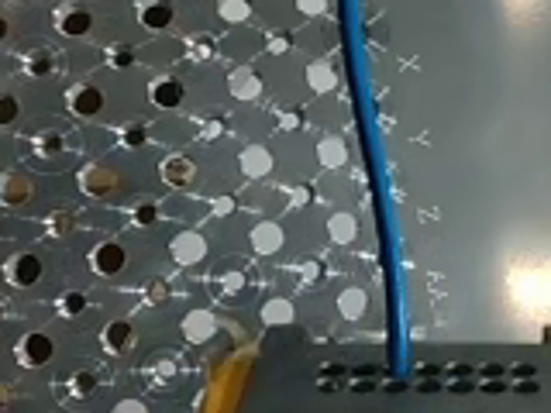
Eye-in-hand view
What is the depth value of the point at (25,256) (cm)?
about 26.6 cm
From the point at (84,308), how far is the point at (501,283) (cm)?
about 10.7 cm
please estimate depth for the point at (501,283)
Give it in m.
about 0.270 m
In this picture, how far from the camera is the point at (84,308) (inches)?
about 10.5 in
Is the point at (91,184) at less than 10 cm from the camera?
nope
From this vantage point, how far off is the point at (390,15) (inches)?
about 10.7 in
